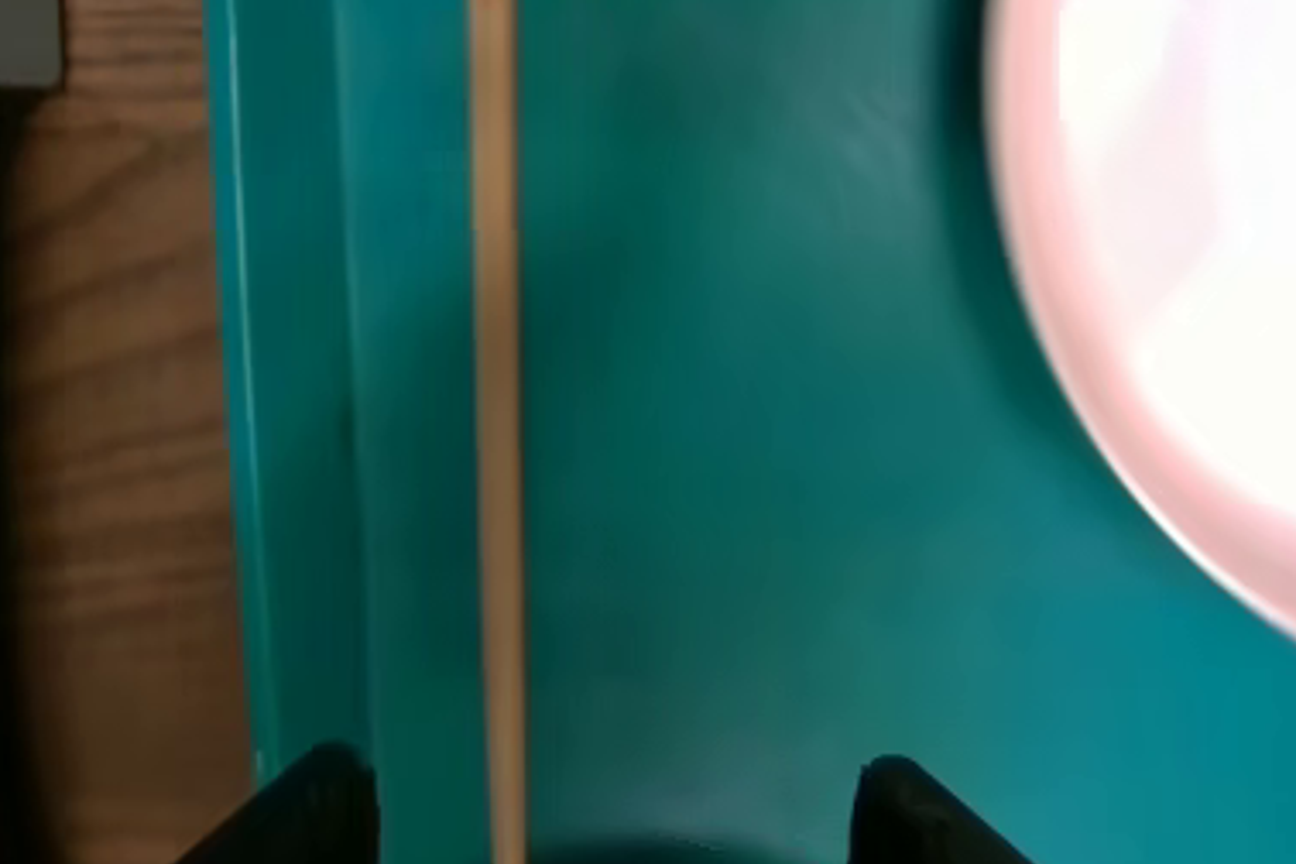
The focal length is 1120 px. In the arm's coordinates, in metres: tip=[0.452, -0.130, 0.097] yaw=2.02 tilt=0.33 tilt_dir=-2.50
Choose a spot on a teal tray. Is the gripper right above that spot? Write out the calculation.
Teal tray: at (855, 567)
Spot straight below the gripper: (648, 537)
Error right in the picture ≈ 0.035 m
Error up in the picture ≈ -0.004 m
Picture right, in the arm's axes = (cos(yaw), sin(yaw)) = (cos(2.02), sin(2.02)) = (-0.434, 0.901)
Picture up, in the arm's axes = (-sin(yaw), cos(yaw)) = (-0.901, -0.434)
Move = error right × picture right + error up × picture up = 0.035 × (-0.434, 0.901) + (-0.004) × (-0.901, -0.434) = (-0.012, 0.033) m
New position = tip + move = (0.452, -0.130) + (-0.012, 0.033) = (0.440, -0.097) m
Distance to move = √((-0.012)² + 0.033²) = 0.035 m
Lined up (within 0.02 m)? 0.035 ≥ 0.02, so no
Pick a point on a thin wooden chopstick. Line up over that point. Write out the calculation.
Thin wooden chopstick: at (502, 581)
Spot straight below the gripper: (648, 537)
Error right in the picture ≈ -0.025 m
Error up in the picture ≈ -0.009 m
Picture right, in the arm's axes = (cos(yaw), sin(yaw)) = (cos(2.02), sin(2.02)) = (-0.434, 0.901)
Picture up, in the arm's axes = (-sin(yaw), cos(yaw)) = (-0.901, -0.434)
Move = error right × picture right + error up × picture up = -0.025 × (-0.434, 0.901) + (-0.009) × (-0.901, -0.434) = (0.019, -0.019) m
New position = tip + move = (0.452, -0.130) + (0.019, -0.019) = (0.471, -0.149) m
Distance to move = √(0.019² + (-0.019)²) = 0.027 m
Lined up already (within 0.02 m)? 0.027 ≥ 0.02, so no
